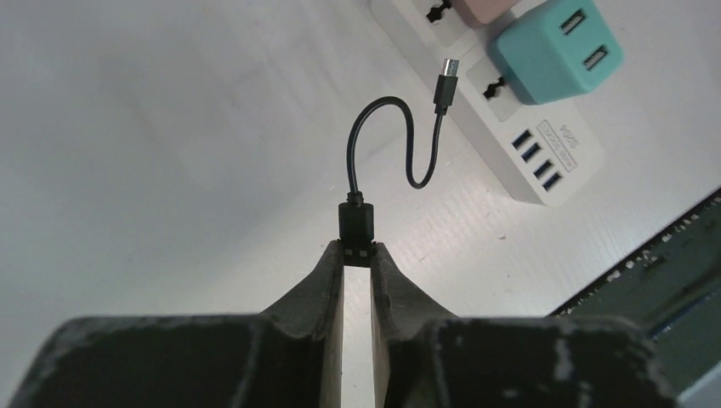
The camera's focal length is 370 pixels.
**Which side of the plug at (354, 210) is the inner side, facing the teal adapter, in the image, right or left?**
right

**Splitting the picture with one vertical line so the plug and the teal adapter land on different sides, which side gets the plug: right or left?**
left

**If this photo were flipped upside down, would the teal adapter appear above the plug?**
no

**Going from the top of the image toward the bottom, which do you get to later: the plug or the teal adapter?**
the plug

